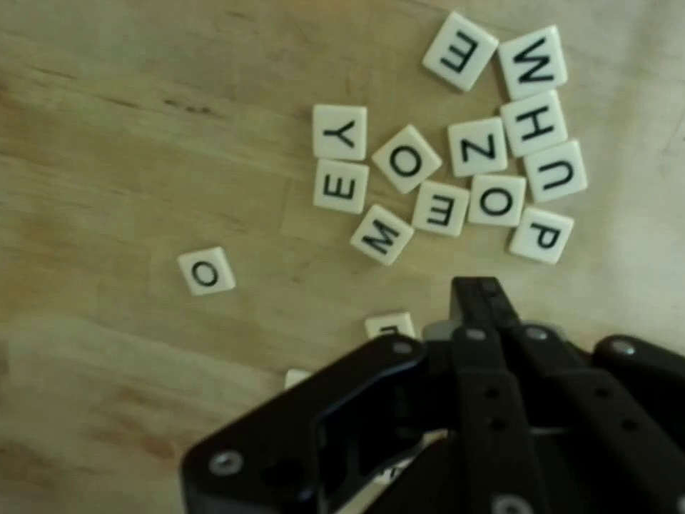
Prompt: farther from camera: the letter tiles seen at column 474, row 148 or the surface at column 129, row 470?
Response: Probably the surface at column 129, row 470.

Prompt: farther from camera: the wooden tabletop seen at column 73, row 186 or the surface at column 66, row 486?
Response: Probably the surface at column 66, row 486.

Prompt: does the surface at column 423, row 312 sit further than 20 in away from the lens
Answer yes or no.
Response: No

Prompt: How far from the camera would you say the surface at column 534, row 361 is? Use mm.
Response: Estimated at 113 mm.

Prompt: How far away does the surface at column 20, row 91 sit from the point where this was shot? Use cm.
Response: It's 20.4 cm away.

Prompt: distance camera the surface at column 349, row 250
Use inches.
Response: That's 8.2 in.

